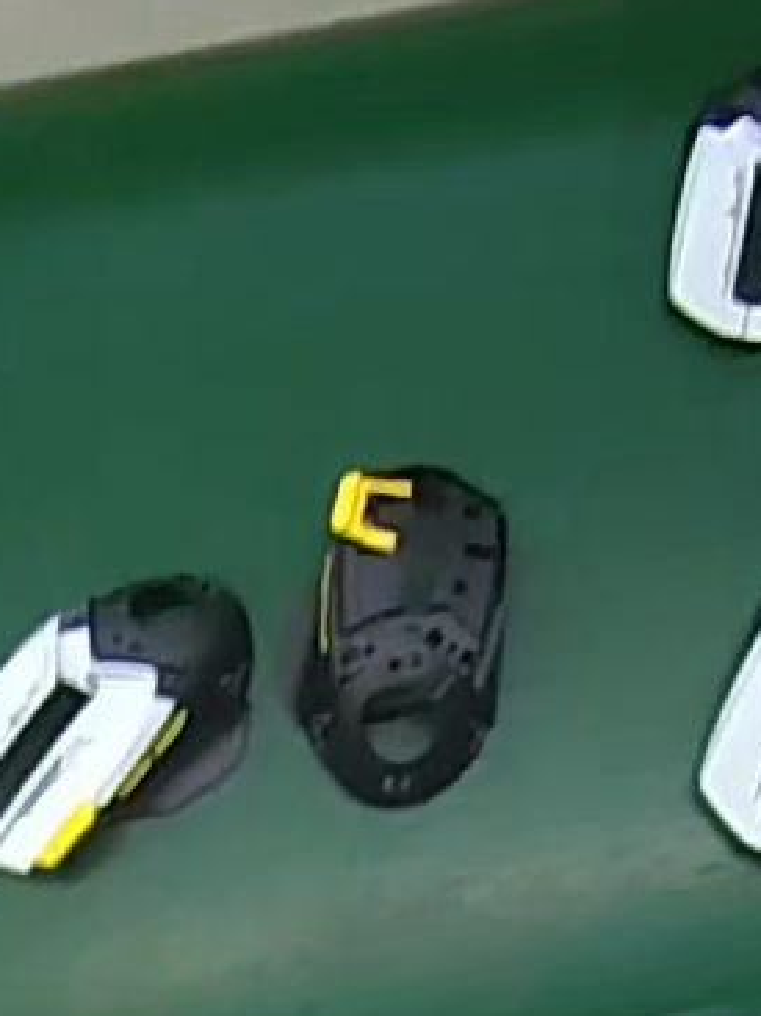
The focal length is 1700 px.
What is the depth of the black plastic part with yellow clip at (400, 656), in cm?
59.0
